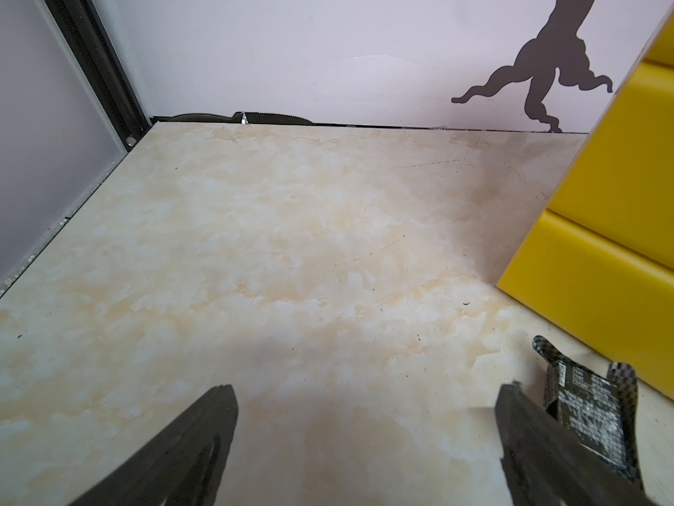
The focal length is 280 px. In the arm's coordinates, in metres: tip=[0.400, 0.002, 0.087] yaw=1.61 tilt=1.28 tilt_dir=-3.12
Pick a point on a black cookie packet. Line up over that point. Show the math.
Black cookie packet: pixel (590, 403)
Going straight down, the gripper lands at: (351, 456)
Offset right in the image ≈ 0.134 m
Offset up in the image ≈ 0.022 m
Image right, in the arm's axes = (cos(yaw), sin(yaw)) = (cos(1.61), sin(1.61)) = (-0.039, 0.999)
Image up, in the arm's axes = (-sin(yaw), cos(yaw)) = (-0.999, -0.039)
Move = offset right × image right + offset up × image up = 0.134 × (-0.039, 0.999) + 0.022 × (-0.999, -0.039) = (-0.027, 0.133) m
New position = tip + move = (0.400, 0.002) + (-0.027, 0.133) = (0.373, 0.135) m
Length of the move = √((-0.027)² + 0.133²) = 0.136 m
Lined up to begin with (within 0.02 m)? 0.136 ≥ 0.02, so no
